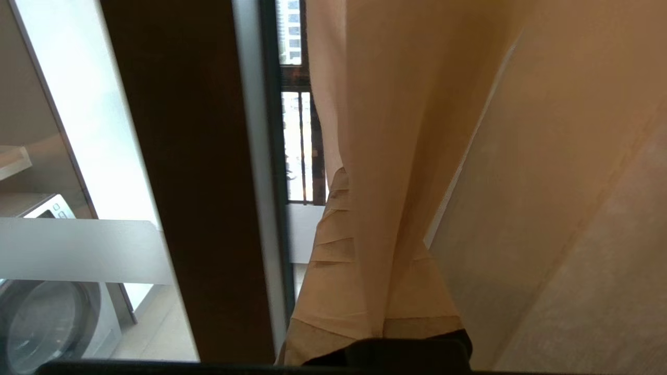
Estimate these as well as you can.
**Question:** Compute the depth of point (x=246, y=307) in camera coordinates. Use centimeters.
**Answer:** Roughly 33.4 centimeters.

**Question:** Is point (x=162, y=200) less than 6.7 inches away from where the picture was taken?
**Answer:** No.

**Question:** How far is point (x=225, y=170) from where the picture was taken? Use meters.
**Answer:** Roughly 0.269 meters.

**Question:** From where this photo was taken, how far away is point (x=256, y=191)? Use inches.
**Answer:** Roughly 10.9 inches.

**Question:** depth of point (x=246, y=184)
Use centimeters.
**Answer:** Roughly 27.3 centimeters.

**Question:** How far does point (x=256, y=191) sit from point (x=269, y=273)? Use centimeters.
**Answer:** Roughly 8.6 centimeters.

